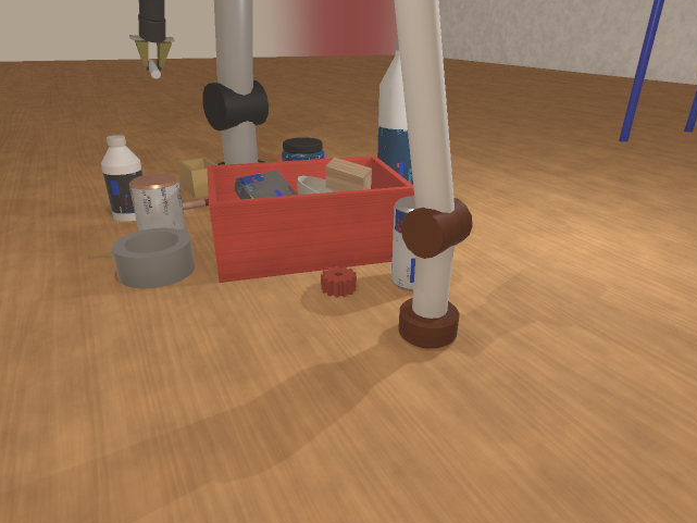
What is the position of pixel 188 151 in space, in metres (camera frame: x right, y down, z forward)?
(-0.460, -0.317, 1.406)

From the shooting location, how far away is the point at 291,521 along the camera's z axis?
369 millimetres

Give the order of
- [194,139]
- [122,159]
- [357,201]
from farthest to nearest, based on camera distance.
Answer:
[194,139] → [122,159] → [357,201]

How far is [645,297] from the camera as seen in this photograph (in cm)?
66.9

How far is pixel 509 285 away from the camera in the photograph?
0.700 m

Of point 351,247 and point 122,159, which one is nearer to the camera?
point 351,247

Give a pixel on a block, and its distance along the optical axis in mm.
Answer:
(347, 176), 778 mm

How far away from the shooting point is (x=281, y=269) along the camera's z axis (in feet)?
2.369

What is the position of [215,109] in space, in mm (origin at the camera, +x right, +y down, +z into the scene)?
(-285, -328, 1049)

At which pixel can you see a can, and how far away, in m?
(158, 202), 0.767 m

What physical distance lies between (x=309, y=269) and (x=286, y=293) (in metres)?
0.070

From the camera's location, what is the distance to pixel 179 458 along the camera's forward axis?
42.3 cm

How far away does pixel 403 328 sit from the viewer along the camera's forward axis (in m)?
0.569

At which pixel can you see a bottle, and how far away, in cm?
(120,177), 88.2 cm

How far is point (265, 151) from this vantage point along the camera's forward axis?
4.638 feet

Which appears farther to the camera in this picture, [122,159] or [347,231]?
[122,159]

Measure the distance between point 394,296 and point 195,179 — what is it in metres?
0.568

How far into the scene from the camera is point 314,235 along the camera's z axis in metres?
0.713

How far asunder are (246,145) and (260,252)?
0.475m
